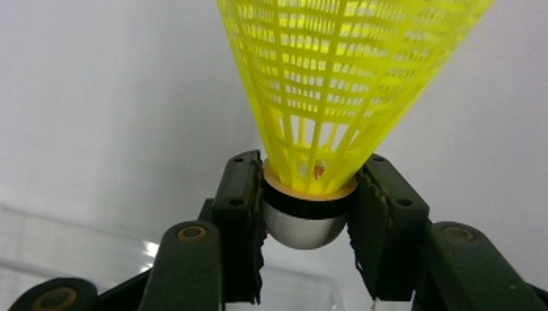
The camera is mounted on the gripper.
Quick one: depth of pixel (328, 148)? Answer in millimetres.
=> 75 mm
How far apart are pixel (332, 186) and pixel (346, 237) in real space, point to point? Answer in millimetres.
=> 147 mm
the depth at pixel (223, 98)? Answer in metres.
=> 0.220 m
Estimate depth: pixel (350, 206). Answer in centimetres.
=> 9.2 cm
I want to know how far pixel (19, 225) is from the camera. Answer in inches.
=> 9.2 in
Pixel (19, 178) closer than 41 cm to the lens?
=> yes
